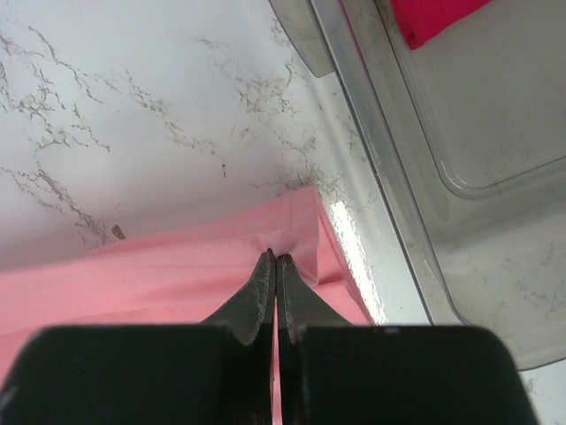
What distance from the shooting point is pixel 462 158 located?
0.238m

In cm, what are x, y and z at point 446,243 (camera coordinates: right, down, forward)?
(11.9, 2.2, 24.8)

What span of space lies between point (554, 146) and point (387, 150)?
152 millimetres

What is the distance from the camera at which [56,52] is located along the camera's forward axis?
0.239 meters

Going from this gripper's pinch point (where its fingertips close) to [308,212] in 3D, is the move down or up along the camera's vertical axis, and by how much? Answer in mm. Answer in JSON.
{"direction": "up", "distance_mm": 21}

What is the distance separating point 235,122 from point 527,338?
0.212 metres

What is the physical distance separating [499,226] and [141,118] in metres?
0.266

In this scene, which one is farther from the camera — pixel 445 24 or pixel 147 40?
pixel 147 40

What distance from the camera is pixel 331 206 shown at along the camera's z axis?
0.248 metres

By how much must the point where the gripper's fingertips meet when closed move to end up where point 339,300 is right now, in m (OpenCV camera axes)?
(0.044, 0.043, 0.104)

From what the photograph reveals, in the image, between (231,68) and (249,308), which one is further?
(231,68)

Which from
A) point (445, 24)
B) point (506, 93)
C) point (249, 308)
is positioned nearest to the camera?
point (249, 308)

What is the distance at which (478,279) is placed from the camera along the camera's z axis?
0.252m

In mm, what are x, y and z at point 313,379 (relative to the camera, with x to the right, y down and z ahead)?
(3, 15, 32)

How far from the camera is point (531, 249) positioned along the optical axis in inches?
9.71

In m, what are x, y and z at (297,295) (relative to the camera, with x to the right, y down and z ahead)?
(0.005, 0.023, 0.097)

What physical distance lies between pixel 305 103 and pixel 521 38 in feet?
0.479

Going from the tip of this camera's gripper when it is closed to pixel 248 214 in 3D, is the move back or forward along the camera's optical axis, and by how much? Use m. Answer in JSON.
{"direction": "forward", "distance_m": 0.100}

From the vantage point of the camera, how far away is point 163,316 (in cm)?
25.8

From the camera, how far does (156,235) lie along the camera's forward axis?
0.254m

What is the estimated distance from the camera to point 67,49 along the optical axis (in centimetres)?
23.9

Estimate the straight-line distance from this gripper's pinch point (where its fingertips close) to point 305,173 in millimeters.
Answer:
110

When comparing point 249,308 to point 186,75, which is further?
point 186,75

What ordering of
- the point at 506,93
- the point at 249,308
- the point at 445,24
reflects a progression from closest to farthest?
the point at 249,308 < the point at 445,24 < the point at 506,93

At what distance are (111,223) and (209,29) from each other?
0.155 m

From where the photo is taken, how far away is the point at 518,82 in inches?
9.00

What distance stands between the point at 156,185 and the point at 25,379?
0.232 m
